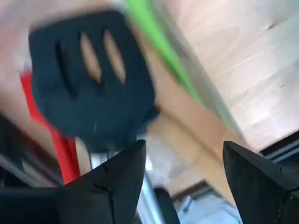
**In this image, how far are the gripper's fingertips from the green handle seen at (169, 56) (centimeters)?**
Close to 9.1 cm.

